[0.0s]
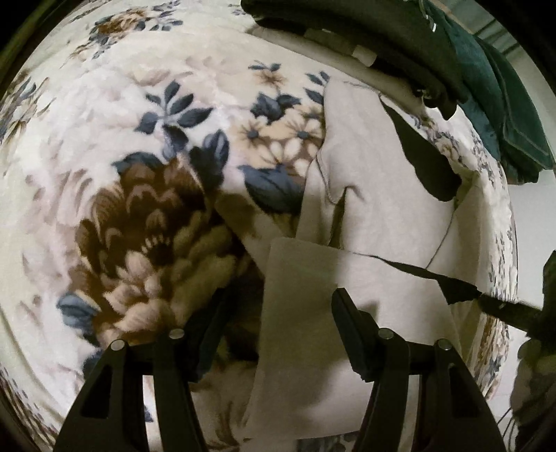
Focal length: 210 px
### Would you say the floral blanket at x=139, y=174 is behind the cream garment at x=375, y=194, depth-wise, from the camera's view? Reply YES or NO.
NO.

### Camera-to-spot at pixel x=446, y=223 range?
About 21.0 cm.

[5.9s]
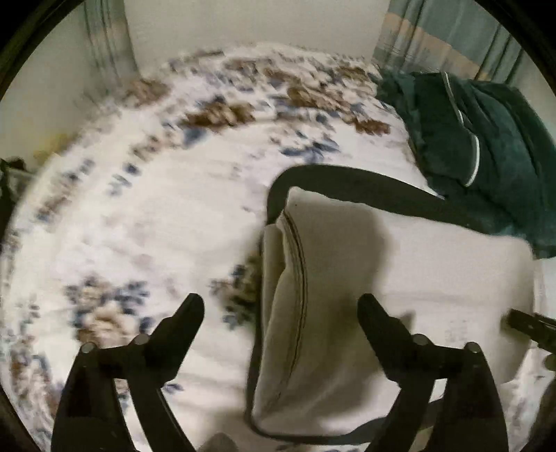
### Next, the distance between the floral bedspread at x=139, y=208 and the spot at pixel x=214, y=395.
About 28.8 cm.

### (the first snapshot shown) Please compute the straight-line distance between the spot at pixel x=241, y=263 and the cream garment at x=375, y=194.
About 12.9 cm.

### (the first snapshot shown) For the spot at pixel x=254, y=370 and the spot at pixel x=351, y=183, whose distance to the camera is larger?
The spot at pixel x=351, y=183.

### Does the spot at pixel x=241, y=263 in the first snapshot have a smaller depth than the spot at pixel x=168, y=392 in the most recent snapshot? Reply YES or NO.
YES.

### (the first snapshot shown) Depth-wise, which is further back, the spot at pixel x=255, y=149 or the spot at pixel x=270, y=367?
The spot at pixel x=255, y=149.

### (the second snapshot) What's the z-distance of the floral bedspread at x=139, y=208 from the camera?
About 28.4 cm.

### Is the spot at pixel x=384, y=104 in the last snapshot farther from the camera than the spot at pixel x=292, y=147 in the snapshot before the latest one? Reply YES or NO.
YES.

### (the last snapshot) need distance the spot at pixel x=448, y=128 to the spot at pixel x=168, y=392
About 65.6 cm.

